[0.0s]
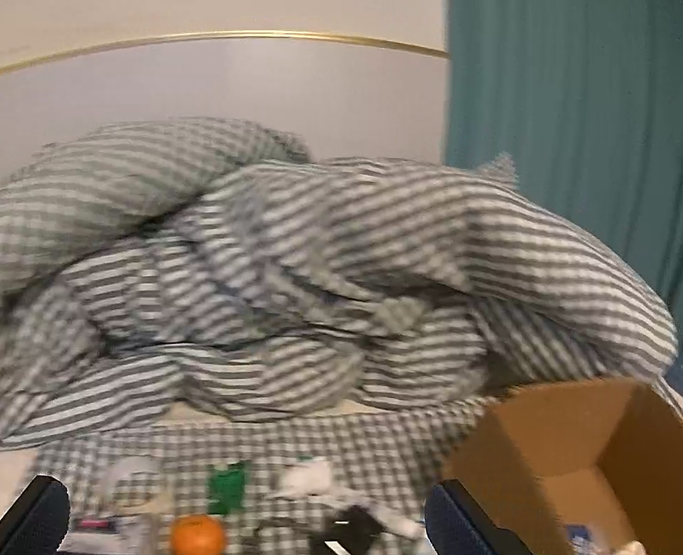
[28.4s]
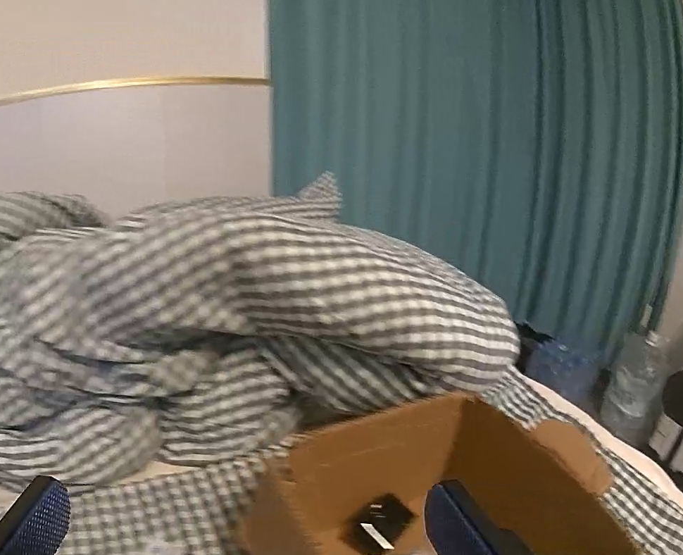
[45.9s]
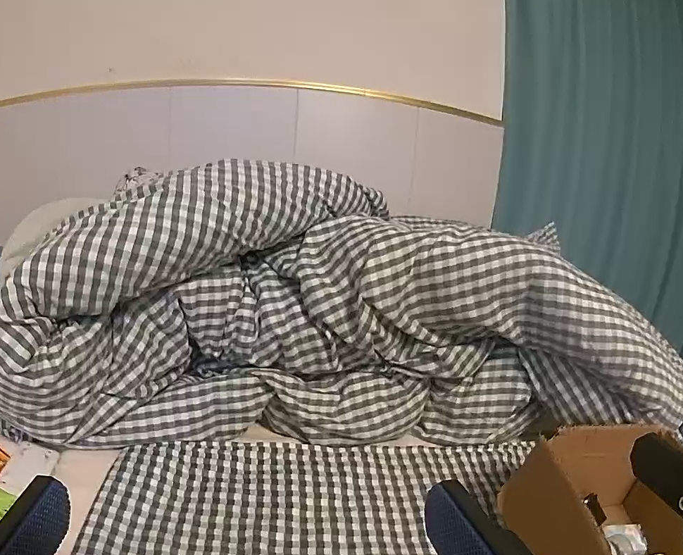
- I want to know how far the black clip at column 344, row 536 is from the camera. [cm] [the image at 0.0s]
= 36.7
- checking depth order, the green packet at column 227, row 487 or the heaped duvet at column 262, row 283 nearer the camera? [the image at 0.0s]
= green packet
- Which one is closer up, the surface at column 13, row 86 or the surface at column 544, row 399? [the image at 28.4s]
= surface at column 544, row 399
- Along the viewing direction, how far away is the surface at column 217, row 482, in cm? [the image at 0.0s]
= 41.5
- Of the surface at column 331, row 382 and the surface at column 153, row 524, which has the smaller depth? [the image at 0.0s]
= surface at column 153, row 524
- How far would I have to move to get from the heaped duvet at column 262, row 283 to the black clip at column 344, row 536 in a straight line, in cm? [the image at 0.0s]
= 28.9
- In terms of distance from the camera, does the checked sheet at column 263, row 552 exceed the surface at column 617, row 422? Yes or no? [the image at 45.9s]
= No
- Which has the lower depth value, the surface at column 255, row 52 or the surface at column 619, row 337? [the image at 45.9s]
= surface at column 619, row 337
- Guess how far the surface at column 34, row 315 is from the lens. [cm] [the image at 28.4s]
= 37.3
